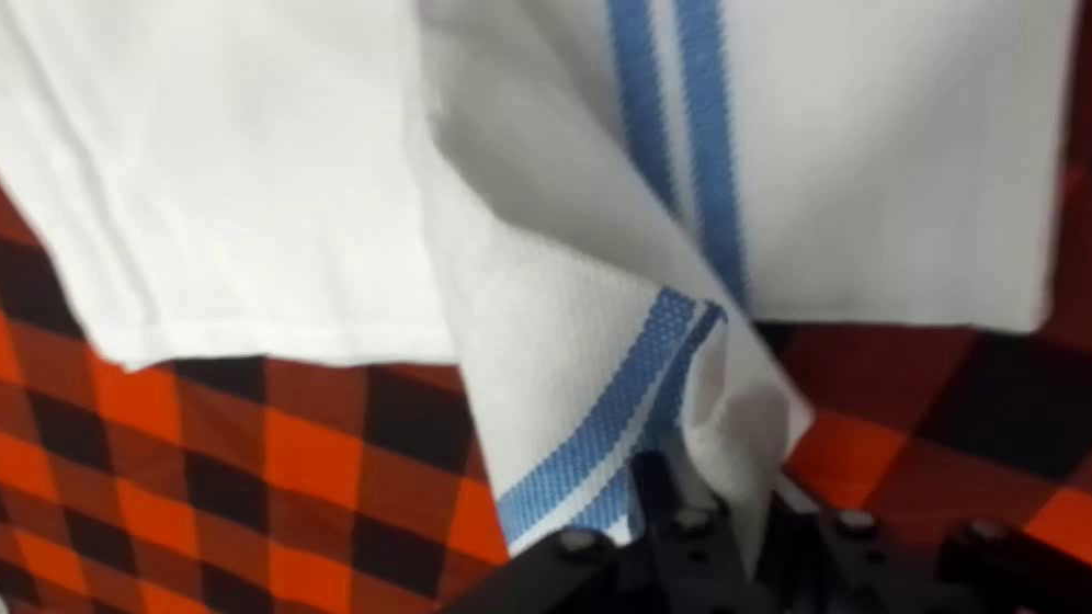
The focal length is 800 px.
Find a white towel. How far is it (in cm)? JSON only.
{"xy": [524, 188], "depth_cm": 16.7}
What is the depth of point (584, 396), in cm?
16.9
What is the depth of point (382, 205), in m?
0.225
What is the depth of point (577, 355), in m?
0.166
